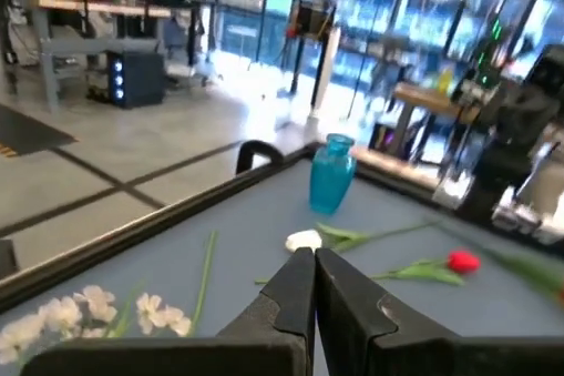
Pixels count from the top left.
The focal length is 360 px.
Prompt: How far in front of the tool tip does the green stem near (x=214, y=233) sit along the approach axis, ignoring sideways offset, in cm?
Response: about 36.8 centimeters

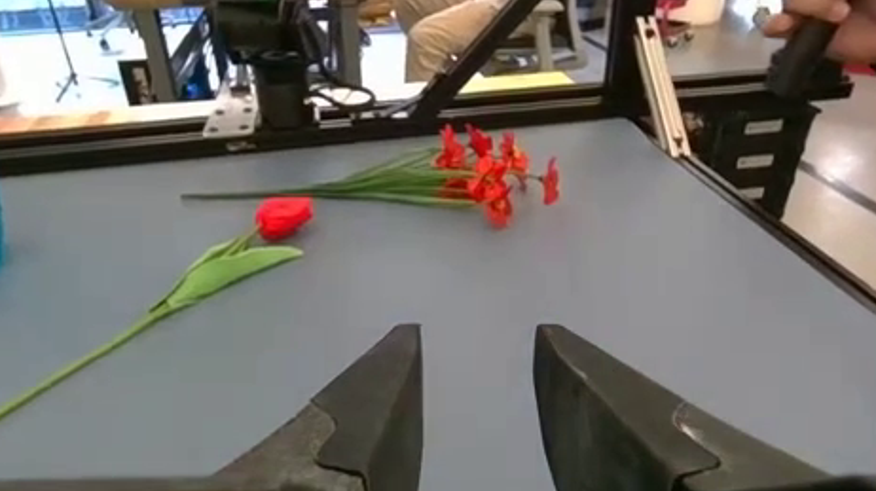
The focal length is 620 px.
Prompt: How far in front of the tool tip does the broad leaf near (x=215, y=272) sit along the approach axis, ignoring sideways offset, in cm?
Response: about 28.8 centimeters

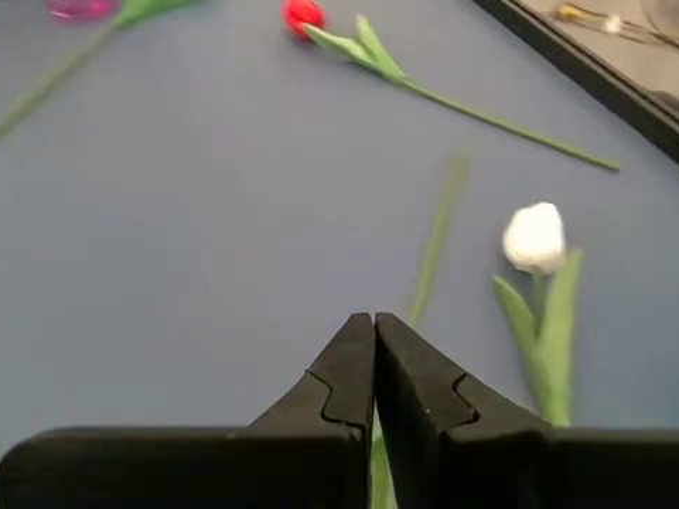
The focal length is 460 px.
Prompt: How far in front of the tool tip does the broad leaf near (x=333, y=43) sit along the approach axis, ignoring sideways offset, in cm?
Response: about 36.0 centimeters

